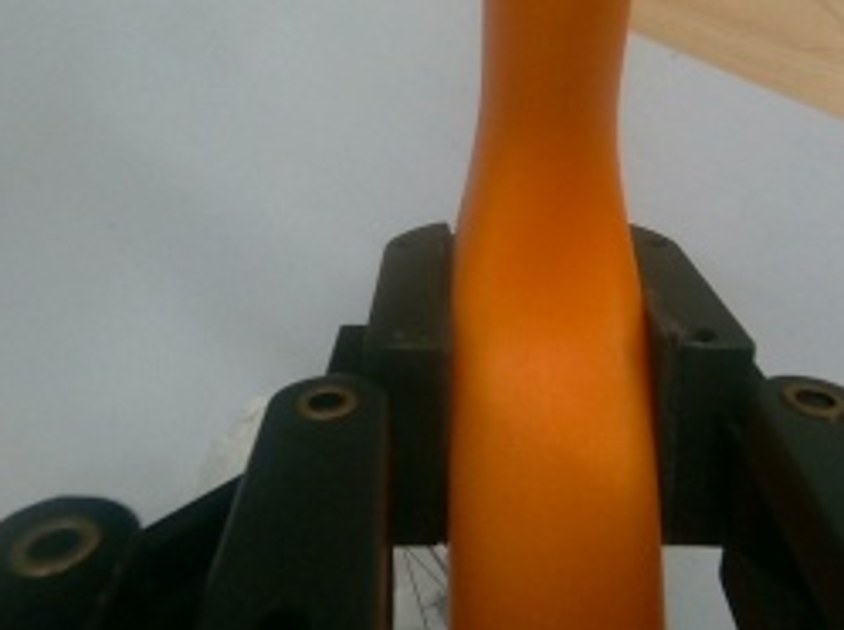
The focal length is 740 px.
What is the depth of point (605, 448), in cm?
7.4
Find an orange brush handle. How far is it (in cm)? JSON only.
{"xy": [554, 438], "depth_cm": 7.4}
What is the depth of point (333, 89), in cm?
24.2
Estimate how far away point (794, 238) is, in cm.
20.1
